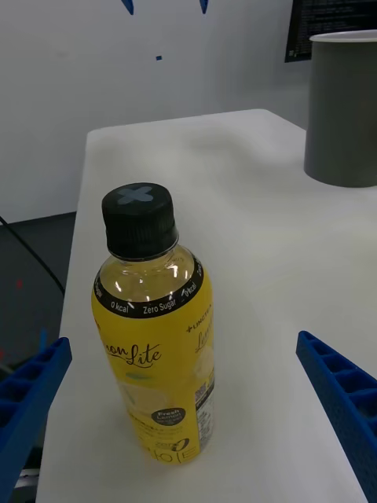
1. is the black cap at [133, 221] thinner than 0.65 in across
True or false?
false
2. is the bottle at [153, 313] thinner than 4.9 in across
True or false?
true
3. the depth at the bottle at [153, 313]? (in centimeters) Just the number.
13.5
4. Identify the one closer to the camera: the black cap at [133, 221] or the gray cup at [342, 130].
black cap
